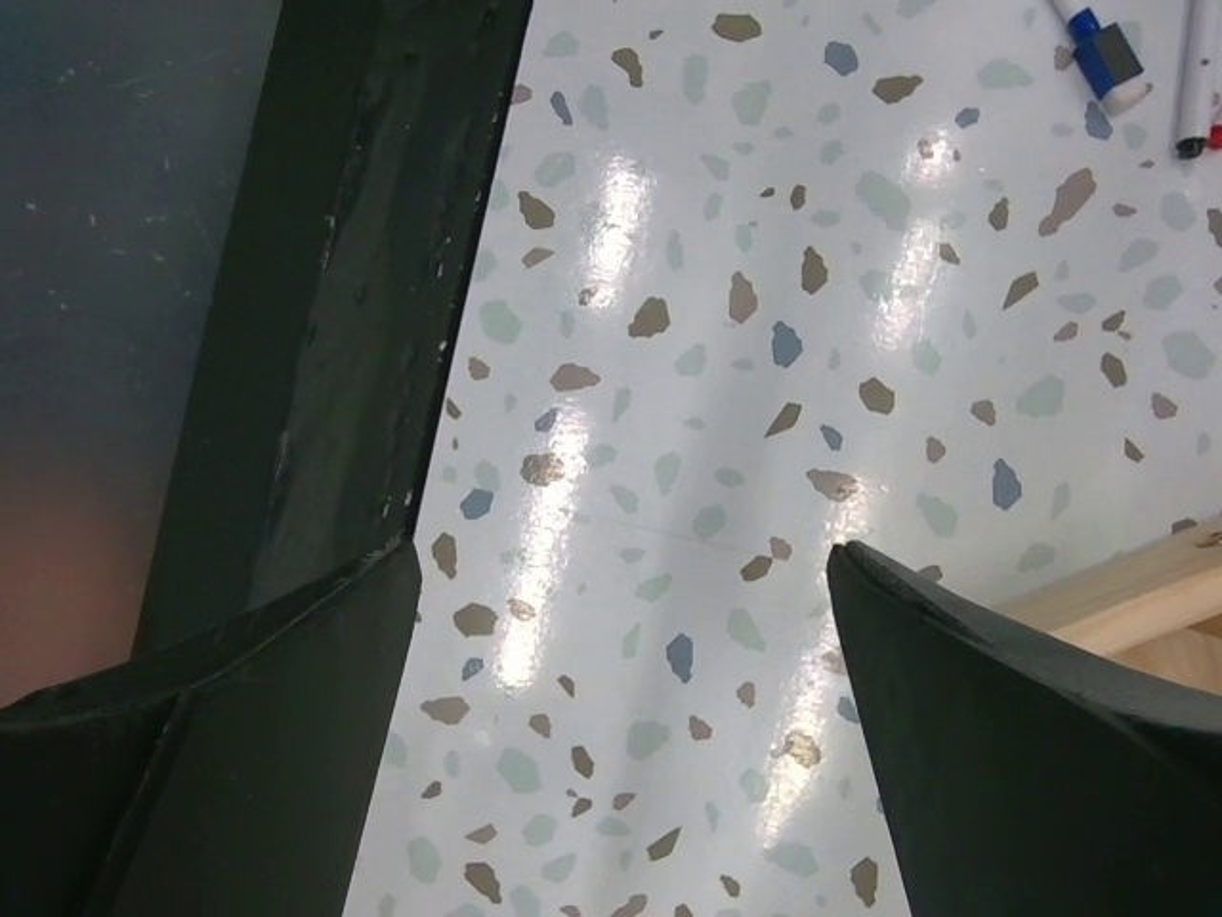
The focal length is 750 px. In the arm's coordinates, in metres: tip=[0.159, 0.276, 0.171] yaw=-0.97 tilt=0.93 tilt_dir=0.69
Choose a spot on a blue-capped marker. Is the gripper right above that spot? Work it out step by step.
Blue-capped marker: at (1104, 56)
Spot straight below the gripper: (670, 532)
Gap right in the image ≈ 0.168 m
Gap up in the image ≈ 0.181 m
Image right, in the arm's axes = (cos(yaw), sin(yaw)) = (cos(-0.97), sin(-0.97)) = (0.565, -0.825)
Image up, in the arm's axes = (-sin(yaw), cos(yaw)) = (0.825, 0.565)
Move = gap right × image right + gap up × image up = 0.168 × (0.565, -0.825) + 0.181 × (0.825, 0.565) = (0.244, -0.036) m
Target = tip + move = (0.159, 0.276) + (0.244, -0.036) = (0.403, 0.240) m
Length of the move = √(0.244² + (-0.036)²) = 0.247 m
Lined up (within 0.02 m)? 0.247 ≥ 0.02, so no
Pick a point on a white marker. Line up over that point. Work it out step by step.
White marker: at (1194, 123)
Spot straight below the gripper: (670, 532)
Gap right in the image ≈ 0.202 m
Gap up in the image ≈ 0.156 m
Image right, in the arm's axes = (cos(yaw), sin(yaw)) = (cos(-0.97), sin(-0.97)) = (0.565, -0.825)
Image up, in the arm's axes = (-sin(yaw), cos(yaw)) = (0.825, 0.565)
Move = gap right × image right + gap up × image up = 0.202 × (0.565, -0.825) + 0.156 × (0.825, 0.565) = (0.243, -0.079) m
Target = tip + move = (0.159, 0.276) + (0.243, -0.079) = (0.402, 0.197) m
Length of the move = √(0.243² + (-0.079)²) = 0.256 m
Lined up before the move (within 0.02 m)? 0.256 ≥ 0.02, so no
